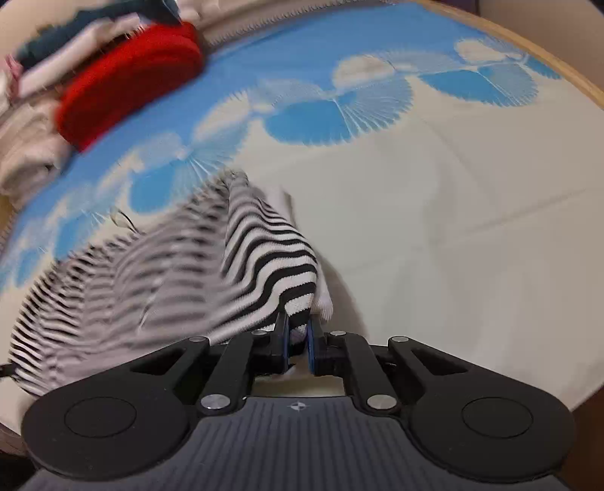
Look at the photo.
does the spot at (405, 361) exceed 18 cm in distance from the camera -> No.
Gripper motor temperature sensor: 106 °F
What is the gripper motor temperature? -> 106 °F
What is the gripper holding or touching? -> A striped piece of fabric.
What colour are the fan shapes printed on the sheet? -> The printed fan shapes are blue and white.
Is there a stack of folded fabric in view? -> Yes, at the upper left.
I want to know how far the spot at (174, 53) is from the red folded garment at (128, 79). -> The spot at (174, 53) and the red folded garment at (128, 79) are 17.1 cm apart.
